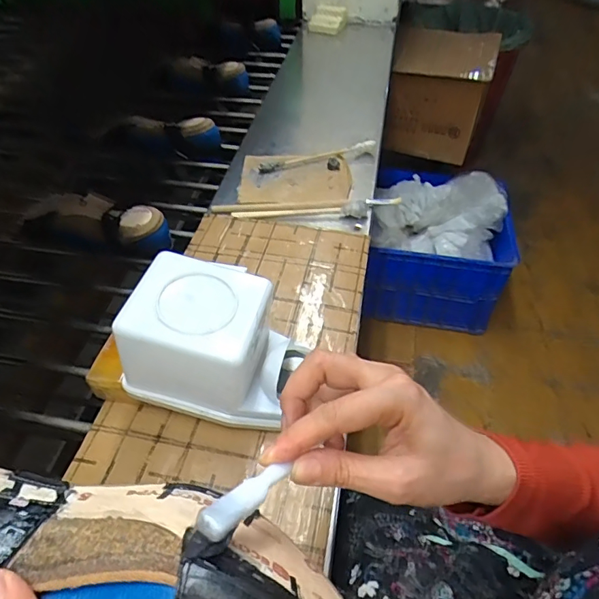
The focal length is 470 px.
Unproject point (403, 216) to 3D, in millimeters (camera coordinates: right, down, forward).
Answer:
(317, -251, 1414)

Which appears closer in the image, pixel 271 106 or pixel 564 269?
pixel 271 106

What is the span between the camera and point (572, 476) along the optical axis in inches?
11.69

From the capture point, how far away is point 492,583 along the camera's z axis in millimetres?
385

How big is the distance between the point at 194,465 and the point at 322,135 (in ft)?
2.290

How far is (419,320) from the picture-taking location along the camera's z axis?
5.033ft

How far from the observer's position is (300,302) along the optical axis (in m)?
0.550

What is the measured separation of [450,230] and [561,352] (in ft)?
1.834

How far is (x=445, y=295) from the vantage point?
1.432 meters

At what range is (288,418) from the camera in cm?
25.6

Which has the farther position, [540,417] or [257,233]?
[540,417]

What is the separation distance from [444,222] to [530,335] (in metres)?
0.491

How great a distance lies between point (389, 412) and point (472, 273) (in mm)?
1197

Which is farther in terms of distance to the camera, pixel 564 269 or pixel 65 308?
pixel 564 269

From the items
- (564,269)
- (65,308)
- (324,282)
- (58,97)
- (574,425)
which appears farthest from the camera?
(564,269)

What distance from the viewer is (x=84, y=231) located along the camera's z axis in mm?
667

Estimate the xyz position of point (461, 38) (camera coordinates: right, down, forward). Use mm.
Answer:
(504, -814, 1453)

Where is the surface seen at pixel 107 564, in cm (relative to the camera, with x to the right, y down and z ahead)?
(-7.9, 10.9, 19.1)

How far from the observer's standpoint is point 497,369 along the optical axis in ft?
4.773

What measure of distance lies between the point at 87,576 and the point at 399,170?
1.521 meters

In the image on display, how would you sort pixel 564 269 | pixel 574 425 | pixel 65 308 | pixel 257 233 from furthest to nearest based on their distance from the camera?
pixel 564 269
pixel 574 425
pixel 65 308
pixel 257 233

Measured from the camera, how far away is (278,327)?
52.6 centimetres

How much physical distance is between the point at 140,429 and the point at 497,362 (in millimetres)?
1293
